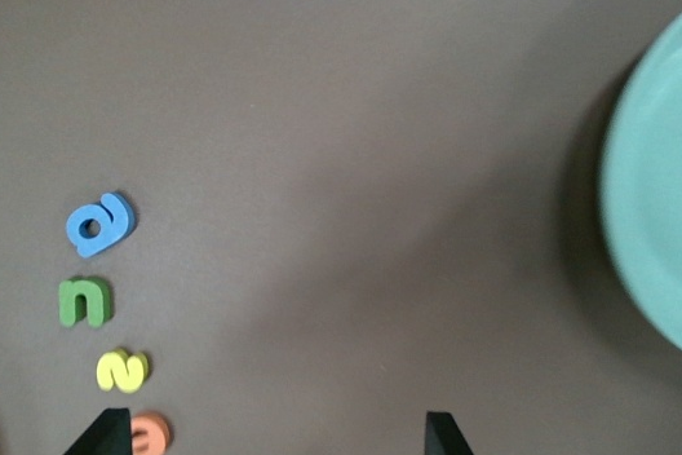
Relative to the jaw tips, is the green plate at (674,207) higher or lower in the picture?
The green plate at (674,207) is higher in the picture.
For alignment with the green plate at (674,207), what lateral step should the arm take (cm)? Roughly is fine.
Around 19 cm to the right.
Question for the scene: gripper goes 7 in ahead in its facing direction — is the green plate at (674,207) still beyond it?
nope
